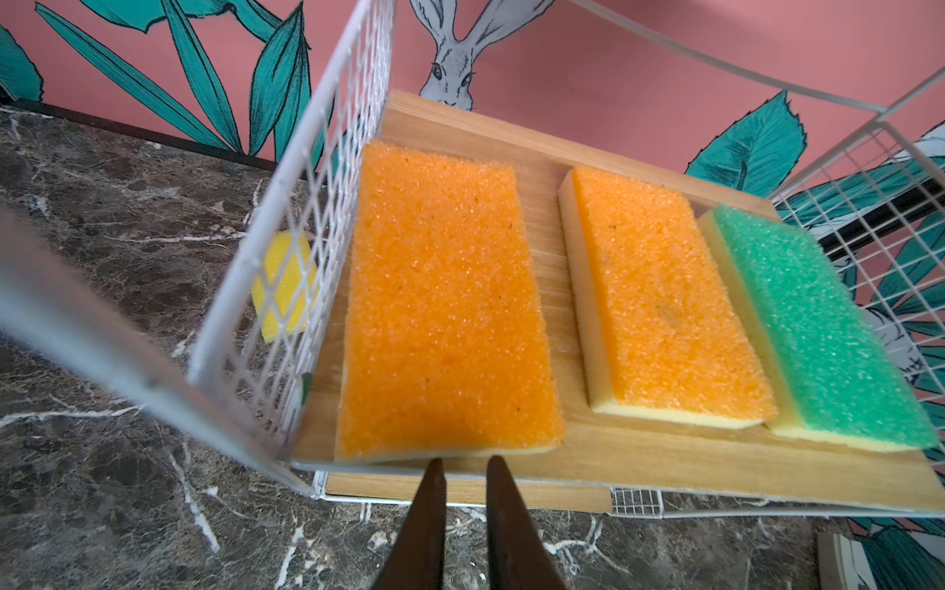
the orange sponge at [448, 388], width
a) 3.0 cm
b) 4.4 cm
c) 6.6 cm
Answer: c) 6.6 cm
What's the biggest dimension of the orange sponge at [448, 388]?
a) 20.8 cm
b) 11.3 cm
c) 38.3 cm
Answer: b) 11.3 cm
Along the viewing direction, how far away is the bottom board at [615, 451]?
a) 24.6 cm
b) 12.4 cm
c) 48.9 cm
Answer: b) 12.4 cm
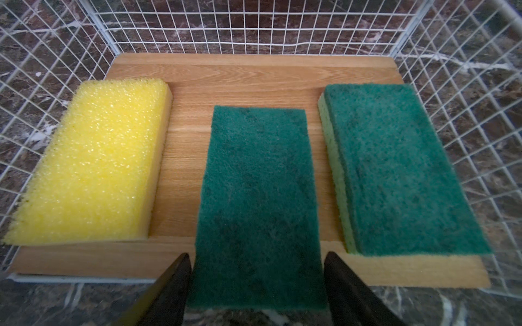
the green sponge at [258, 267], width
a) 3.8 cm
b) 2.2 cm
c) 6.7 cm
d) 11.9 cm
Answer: c) 6.7 cm
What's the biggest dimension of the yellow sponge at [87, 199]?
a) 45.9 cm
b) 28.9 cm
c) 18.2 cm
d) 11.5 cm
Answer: d) 11.5 cm
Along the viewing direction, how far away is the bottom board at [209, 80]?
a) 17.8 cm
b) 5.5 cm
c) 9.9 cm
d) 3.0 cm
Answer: a) 17.8 cm
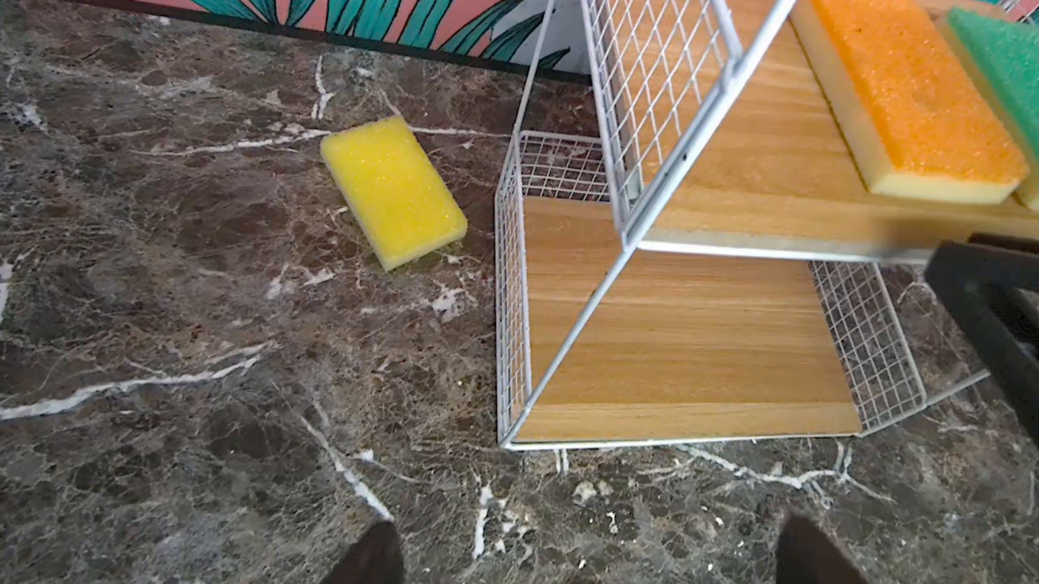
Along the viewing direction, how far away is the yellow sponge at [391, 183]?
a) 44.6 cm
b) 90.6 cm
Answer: a) 44.6 cm
